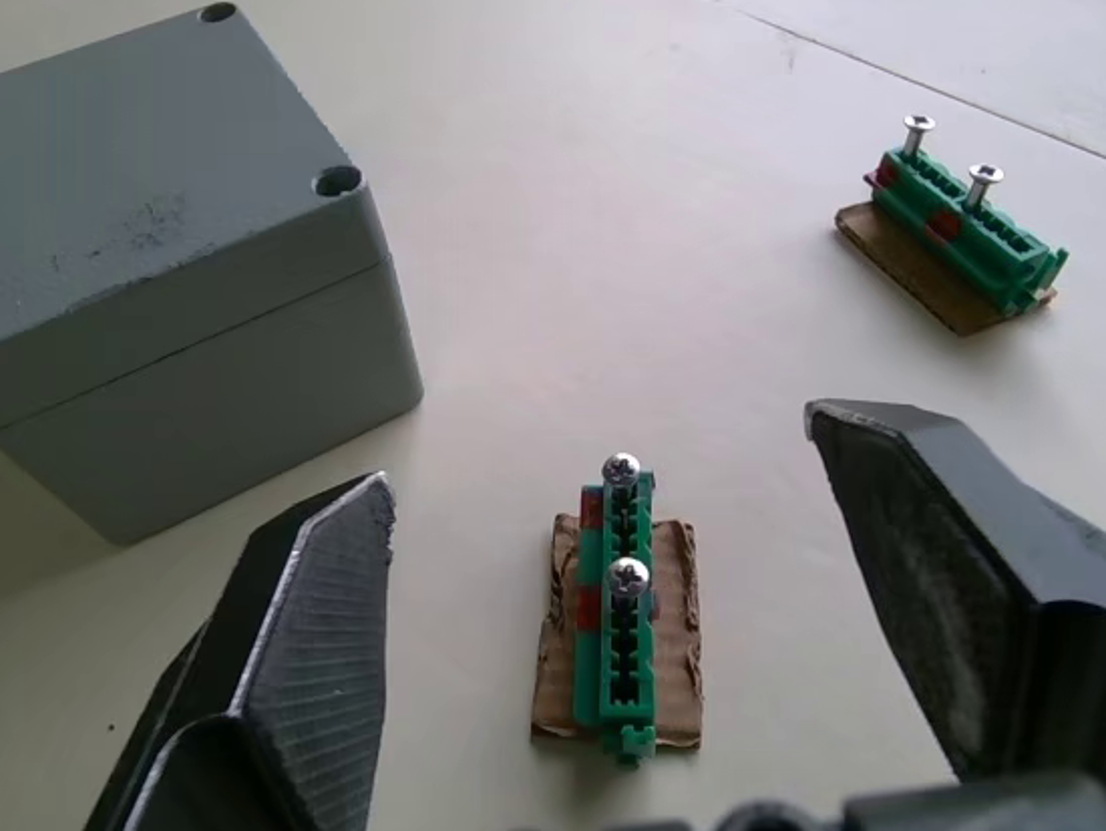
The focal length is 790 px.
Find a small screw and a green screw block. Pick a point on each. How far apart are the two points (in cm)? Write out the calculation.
Small screw: at (984, 176), depth ≈ 16.5 cm
Green screw block: at (1006, 262), depth ≈ 16.5 cm
Offset in the image plane ≈ 1.9 cm
Depth offset = 16.5 − 16.5 = 0.0 cm
Straight-line distance = √(offset in the image plane² + depth offset²) = √(1.9² + 0.0²) = 1.9 cm
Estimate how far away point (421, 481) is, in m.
0.159
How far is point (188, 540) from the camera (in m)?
0.156
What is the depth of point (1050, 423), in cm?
15.9
